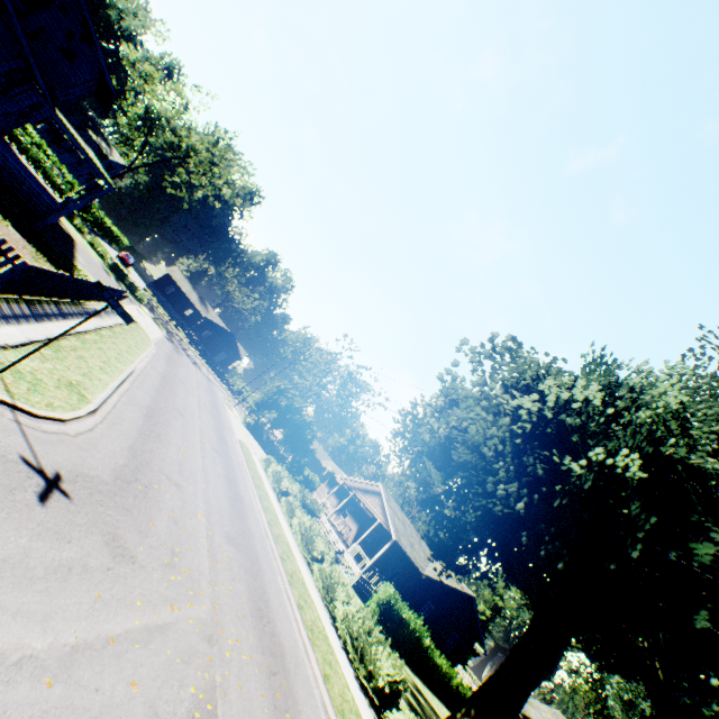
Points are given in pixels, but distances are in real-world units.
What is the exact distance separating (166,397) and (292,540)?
9.80 m

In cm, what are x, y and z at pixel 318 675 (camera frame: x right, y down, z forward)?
(-111, 856, 973)

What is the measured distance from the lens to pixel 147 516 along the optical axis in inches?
313

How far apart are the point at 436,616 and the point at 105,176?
126 feet

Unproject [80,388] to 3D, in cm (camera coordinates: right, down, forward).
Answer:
(-726, 75, 935)

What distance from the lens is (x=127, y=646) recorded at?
4.98m

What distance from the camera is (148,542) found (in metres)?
7.26

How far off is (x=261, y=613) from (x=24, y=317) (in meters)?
10.00

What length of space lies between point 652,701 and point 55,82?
3889cm

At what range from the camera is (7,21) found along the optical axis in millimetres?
12305

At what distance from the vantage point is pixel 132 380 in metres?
14.5

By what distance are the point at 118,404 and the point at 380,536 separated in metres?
29.5

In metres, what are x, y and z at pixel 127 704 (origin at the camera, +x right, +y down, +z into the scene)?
(-2.82, 4.20, 4.37)

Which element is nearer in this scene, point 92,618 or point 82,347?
point 92,618

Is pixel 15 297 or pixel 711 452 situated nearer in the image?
pixel 15 297

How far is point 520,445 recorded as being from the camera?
13.5 meters

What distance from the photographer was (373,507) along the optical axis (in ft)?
101

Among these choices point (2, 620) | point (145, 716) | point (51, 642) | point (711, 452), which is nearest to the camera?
point (2, 620)

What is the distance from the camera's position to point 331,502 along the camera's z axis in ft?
139

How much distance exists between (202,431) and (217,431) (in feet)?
12.9

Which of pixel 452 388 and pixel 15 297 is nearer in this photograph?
pixel 15 297

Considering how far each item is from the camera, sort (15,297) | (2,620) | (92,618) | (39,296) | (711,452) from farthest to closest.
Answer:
(711,452), (39,296), (15,297), (92,618), (2,620)

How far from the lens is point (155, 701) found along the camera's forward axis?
4750mm
